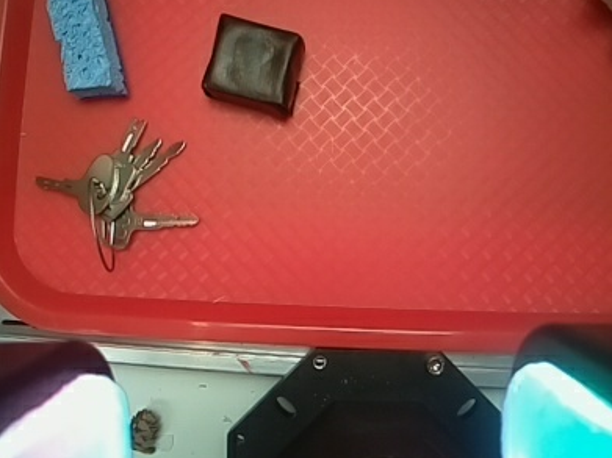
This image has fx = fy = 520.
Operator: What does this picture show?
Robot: A red tray holding a bunch of keys, a blue sponge and a dark square object, seen from above with parts of a gripper at the bottom edge.
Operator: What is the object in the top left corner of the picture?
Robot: A blue sponge.
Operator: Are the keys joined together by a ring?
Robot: Yes, the keys are held together on a metal ring.
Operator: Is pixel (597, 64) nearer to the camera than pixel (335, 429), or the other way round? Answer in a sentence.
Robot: Pixel (335, 429) is closest.
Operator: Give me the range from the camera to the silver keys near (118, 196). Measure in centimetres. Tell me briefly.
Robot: About 28.5 centimeters.
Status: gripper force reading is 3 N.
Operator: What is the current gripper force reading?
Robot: The gripper force reading is 3 N.
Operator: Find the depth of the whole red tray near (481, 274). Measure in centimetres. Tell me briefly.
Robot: Depth: 28.8 centimeters.
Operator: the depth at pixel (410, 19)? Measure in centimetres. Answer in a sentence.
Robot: The camera is 28.8 centimeters from pixel (410, 19).
